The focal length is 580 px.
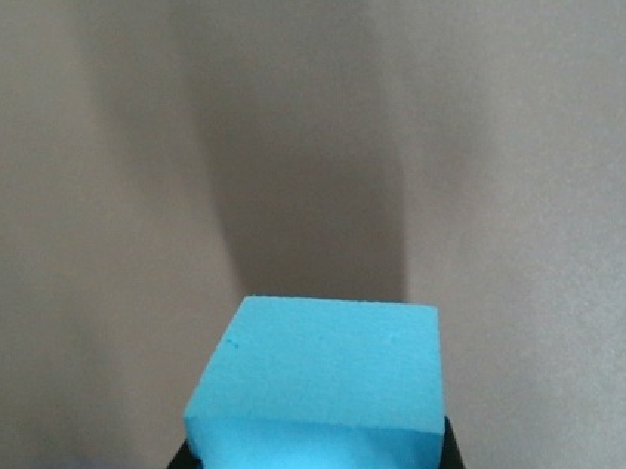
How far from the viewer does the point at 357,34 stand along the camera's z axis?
201mm

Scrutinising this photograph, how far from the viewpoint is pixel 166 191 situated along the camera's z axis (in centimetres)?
23.7

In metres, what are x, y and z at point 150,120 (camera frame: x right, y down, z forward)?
(-0.063, -0.045, 0.231)

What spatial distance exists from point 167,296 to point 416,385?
146 mm

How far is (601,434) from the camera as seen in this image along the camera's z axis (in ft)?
0.69

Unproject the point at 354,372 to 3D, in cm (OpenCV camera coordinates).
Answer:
(1.0, 3.3, 13.7)

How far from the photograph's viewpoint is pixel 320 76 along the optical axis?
0.682 ft

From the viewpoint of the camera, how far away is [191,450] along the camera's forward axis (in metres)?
0.14

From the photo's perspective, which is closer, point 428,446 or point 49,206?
point 428,446

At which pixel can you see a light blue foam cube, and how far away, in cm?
(321,456), 12.4 cm

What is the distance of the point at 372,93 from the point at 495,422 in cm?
13.7

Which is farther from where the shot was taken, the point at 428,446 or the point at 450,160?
the point at 450,160

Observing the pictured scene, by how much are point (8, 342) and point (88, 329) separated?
0.151ft

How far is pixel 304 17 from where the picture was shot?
204 mm

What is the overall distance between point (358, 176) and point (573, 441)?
134 millimetres

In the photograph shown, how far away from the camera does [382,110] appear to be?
20.5 centimetres

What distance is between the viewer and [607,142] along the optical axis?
186mm

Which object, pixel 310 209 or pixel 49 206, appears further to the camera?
pixel 49 206
